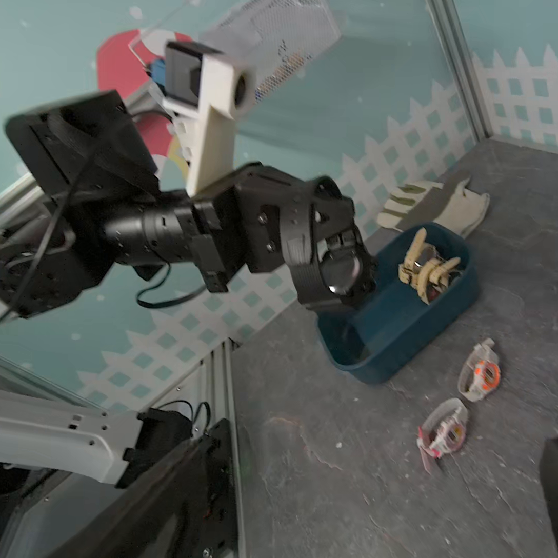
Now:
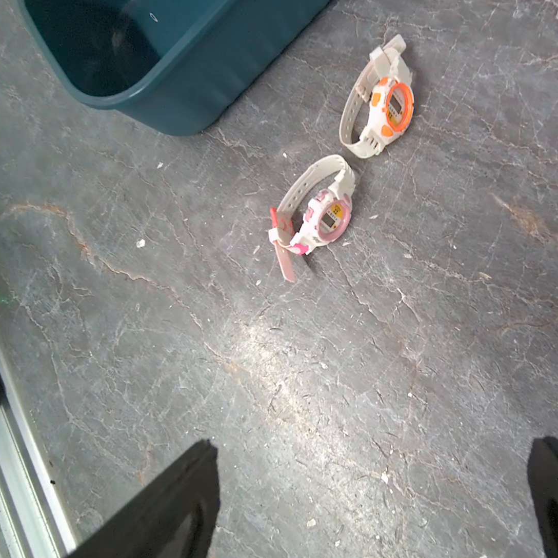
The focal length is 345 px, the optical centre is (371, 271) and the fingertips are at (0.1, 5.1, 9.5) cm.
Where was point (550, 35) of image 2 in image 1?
out of view
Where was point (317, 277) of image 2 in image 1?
[444, 474]
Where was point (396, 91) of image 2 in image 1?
[488, 366]
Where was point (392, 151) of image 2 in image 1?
[489, 398]
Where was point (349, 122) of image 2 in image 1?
[463, 381]
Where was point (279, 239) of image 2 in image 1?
[422, 444]
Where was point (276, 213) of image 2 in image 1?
[421, 429]
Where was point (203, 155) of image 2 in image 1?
[380, 395]
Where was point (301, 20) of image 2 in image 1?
[439, 328]
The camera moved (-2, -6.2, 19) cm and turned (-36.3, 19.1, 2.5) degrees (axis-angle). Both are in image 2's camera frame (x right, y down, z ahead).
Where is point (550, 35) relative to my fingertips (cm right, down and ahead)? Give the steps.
In image 1: out of view, so can't triangulate
Depth: about 21.3 cm
Right of the camera: about 11.1 cm
Down from the camera: about -13.6 cm
From the fingertips = (right, down, depth) - fingertips = (11.1, -13.6, 21.3) - (0.1, 5.1, 9.5) = (11.0, -18.7, 11.8) cm
Is that point where the fingertips would close? no
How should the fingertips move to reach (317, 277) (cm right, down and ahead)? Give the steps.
In image 1: (444, 474)
Lens distortion: small, but non-square pixels can throw off triangulation
Depth: about 23.0 cm
Right of the camera = (x - centre x) * depth / focal length = (317 - 371) * 23.0 / 345 = -3.6 cm
Down from the camera = (y - centre y) * depth / focal length = (277 - 271) * 23.0 / 345 = 0.4 cm
From the fingertips = (right, down, depth) - fingertips = (-3.6, 0.4, 23.0) - (0.1, 5.1, 9.5) = (-3.7, -4.7, 13.5) cm
Is that point where the fingertips would close? no
